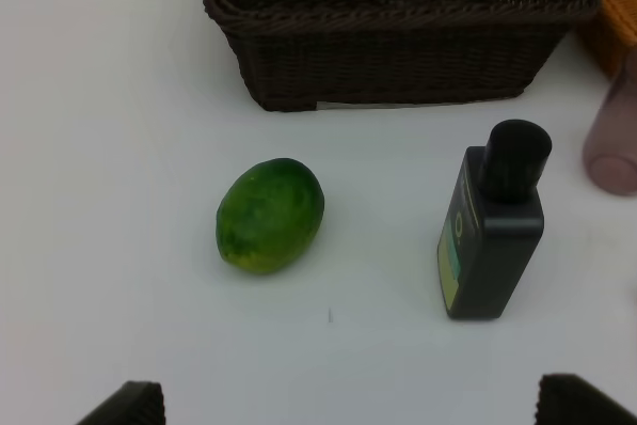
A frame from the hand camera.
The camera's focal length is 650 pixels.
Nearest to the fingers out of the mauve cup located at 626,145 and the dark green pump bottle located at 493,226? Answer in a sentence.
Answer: The answer is the dark green pump bottle.
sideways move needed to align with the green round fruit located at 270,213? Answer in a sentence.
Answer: My estimate is 0.039 m to the left.
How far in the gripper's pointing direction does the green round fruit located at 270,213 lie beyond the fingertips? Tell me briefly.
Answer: 0.266 m ahead.
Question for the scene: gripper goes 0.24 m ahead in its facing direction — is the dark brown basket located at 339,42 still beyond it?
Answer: yes
